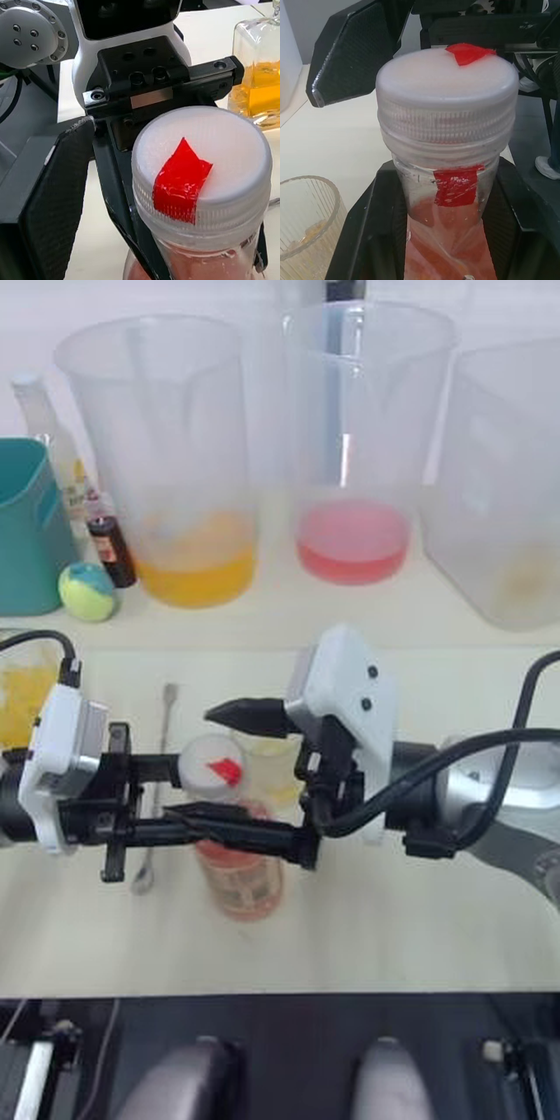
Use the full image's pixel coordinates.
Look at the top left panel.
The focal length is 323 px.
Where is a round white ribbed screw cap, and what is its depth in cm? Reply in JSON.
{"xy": [200, 160], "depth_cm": 8.0}
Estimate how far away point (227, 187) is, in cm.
7.5
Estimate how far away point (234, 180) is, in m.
0.077
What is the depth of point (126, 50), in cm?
14.3
